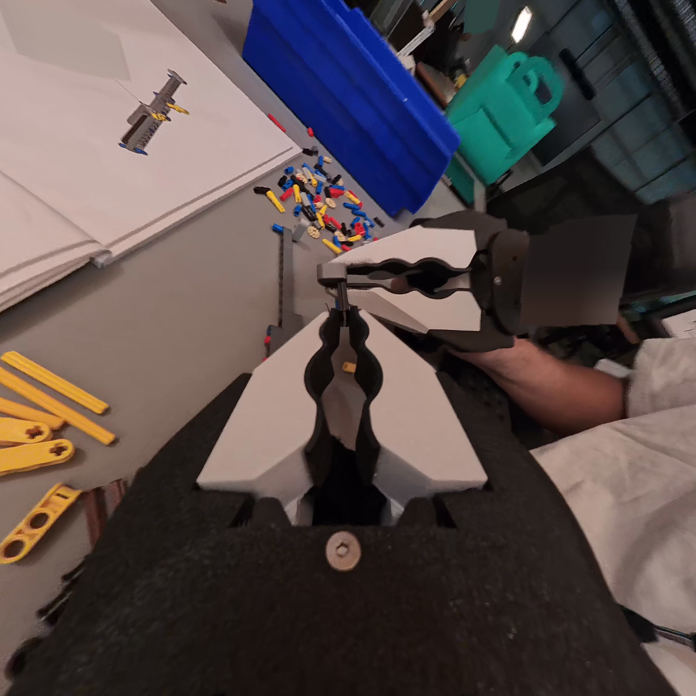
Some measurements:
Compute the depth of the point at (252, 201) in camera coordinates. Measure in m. about 0.249 meters
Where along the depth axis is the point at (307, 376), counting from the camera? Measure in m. about 0.095 meters
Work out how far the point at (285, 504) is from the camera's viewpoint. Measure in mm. about 71 millimeters
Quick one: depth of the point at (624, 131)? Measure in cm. about 477.3 centimeters
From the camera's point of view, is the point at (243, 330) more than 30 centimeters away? no
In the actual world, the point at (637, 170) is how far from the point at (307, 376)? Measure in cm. about 736.9 centimeters
